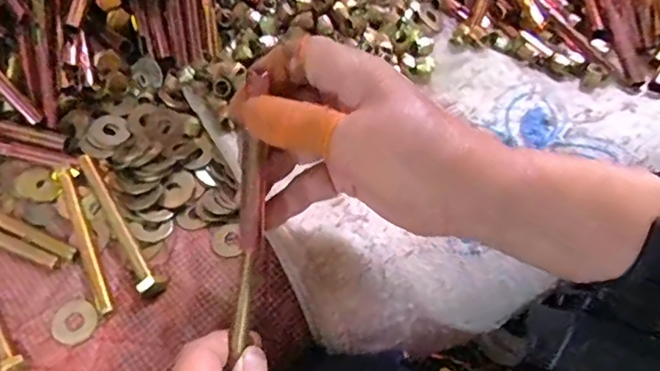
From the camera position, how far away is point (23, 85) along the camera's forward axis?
0.36 meters

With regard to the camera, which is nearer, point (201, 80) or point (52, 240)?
point (52, 240)

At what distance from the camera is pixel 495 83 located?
0.39m

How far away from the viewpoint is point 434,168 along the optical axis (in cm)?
23.2

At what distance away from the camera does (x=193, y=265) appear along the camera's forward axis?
12.23 inches

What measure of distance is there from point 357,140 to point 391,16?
0.20 meters

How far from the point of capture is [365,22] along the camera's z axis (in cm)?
38.9

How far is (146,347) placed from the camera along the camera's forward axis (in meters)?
0.28

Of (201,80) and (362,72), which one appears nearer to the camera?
(362,72)

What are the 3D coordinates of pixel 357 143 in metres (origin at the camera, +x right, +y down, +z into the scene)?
(0.011, -0.018, 0.234)

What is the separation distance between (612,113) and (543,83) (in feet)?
0.16

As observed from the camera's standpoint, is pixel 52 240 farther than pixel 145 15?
No

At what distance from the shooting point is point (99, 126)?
35.6cm

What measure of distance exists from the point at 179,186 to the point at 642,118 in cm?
31.1

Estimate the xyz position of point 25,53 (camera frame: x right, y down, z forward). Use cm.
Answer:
(-20.6, -8.9, 36.2)

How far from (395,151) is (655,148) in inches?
8.74

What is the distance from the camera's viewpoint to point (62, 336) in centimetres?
28.4

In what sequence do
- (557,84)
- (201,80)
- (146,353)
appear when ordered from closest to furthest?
(146,353)
(201,80)
(557,84)

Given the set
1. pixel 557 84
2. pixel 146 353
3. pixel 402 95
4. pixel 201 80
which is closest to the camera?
pixel 402 95

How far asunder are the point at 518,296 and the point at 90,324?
24.9cm

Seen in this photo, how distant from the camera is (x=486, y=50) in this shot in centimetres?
41.1

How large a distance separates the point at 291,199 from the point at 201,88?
13.8 centimetres

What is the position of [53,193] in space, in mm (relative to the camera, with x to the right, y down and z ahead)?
(-176, 5, 336)
